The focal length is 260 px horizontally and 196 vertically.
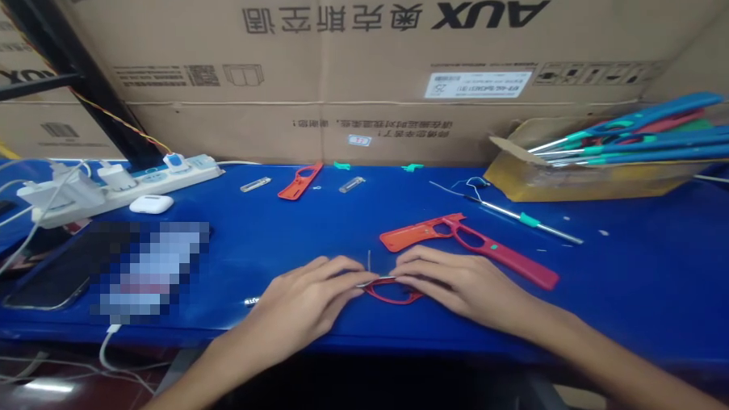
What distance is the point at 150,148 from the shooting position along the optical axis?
0.468m

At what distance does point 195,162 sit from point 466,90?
50.7cm

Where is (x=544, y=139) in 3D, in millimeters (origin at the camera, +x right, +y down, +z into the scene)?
(304, -154, 487)

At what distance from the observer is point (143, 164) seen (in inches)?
19.18

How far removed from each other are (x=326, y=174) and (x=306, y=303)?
0.327m

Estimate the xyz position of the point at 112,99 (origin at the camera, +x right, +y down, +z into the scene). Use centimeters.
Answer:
(-43.9, -24.3, 36.8)

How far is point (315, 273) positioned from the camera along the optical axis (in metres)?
0.278

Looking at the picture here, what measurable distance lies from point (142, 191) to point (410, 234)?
448 mm

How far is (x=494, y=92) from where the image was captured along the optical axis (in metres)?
0.422

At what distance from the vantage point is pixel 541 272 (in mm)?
367

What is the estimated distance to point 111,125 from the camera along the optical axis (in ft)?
1.319

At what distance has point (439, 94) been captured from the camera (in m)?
0.417

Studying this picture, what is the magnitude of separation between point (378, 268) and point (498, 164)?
344 mm

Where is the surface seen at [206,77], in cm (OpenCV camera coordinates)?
(-25.1, -26.8, 35.3)

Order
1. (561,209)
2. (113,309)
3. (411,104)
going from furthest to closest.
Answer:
(561,209), (411,104), (113,309)

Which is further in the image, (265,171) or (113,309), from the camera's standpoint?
(265,171)

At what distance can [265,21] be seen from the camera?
29.8cm

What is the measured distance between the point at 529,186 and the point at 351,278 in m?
0.358

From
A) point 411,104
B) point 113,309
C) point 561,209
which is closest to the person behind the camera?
point 113,309

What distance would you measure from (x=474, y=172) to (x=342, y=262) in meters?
0.391

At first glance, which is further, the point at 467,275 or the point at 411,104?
the point at 411,104

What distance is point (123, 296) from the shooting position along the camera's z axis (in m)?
0.273

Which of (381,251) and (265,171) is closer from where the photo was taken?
(381,251)
